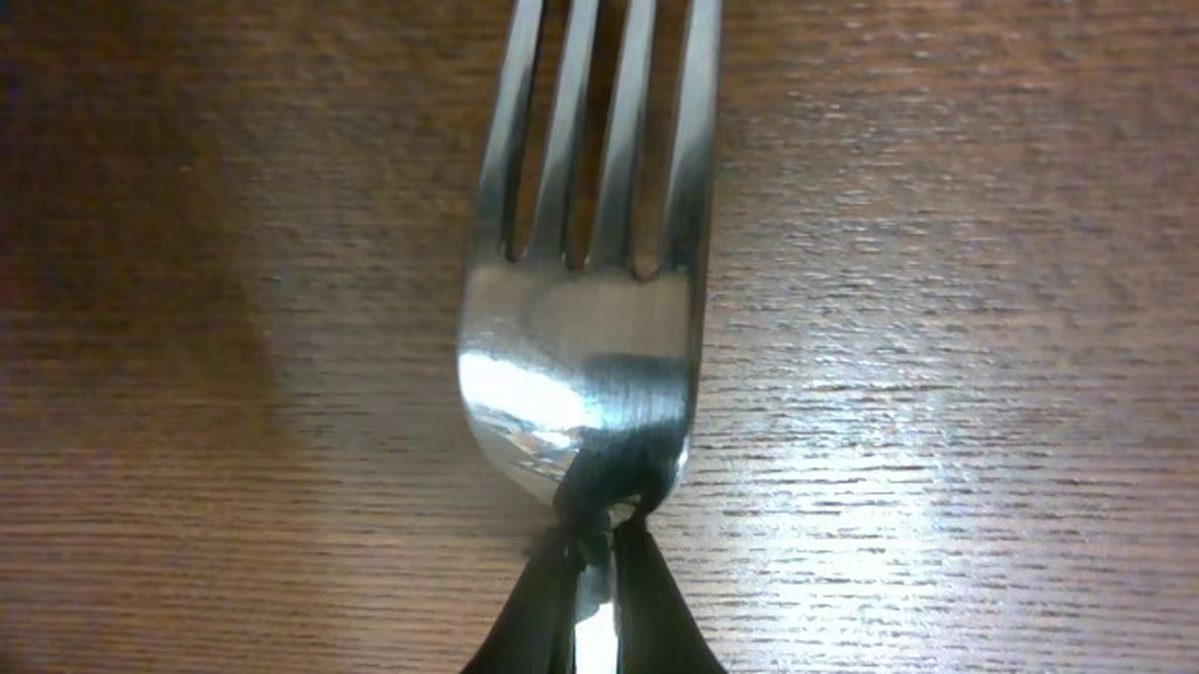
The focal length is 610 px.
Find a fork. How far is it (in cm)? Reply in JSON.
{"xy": [581, 337], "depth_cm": 7.2}
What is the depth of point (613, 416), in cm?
7.5
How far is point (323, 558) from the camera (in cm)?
10.0
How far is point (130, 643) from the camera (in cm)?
11.1
